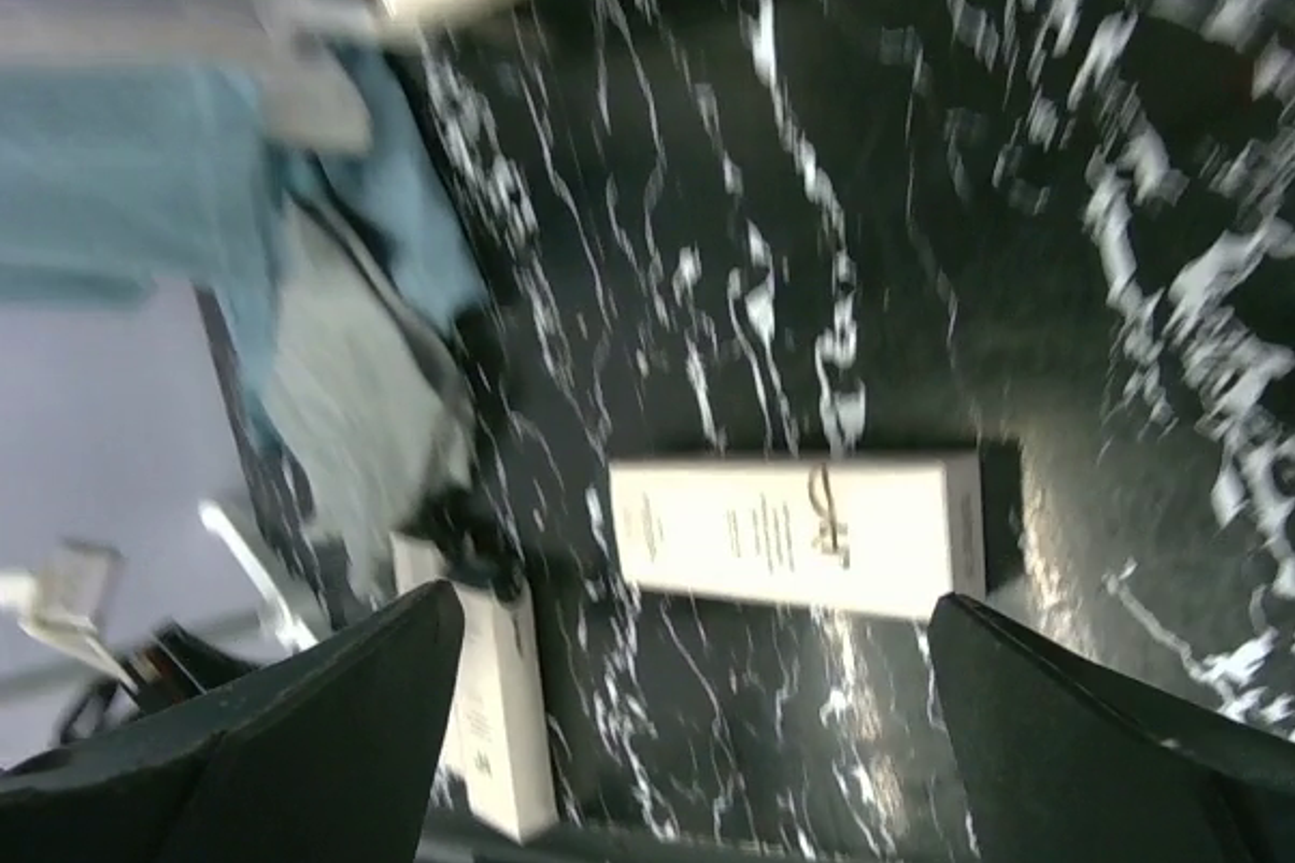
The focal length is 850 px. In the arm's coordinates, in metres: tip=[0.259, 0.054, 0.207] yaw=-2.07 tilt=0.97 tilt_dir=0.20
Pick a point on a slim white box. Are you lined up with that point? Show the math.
Slim white box: at (867, 536)
Spot straight below the gripper: (1081, 471)
Error right in the image: about -0.062 m
Error up in the image: about -0.026 m
Image right, in the arm's axes = (cos(yaw), sin(yaw)) = (cos(-2.07), sin(-2.07)) = (-0.479, -0.878)
Image up, in the arm's axes = (-sin(yaw), cos(yaw)) = (0.878, -0.479)
Move = error right * image right + error up * image up = -0.062 * (-0.479, -0.878) + (-0.026) * (0.878, -0.479) = (0.007, 0.067) m
Goal = tip + move = (0.259, 0.054) + (0.007, 0.067) = (0.266, 0.121) m
Distance to move = sqrt(0.007^2 + 0.067^2) = 0.067 m
Lined up (within 0.02 m)? 0.067 >= 0.02, so no
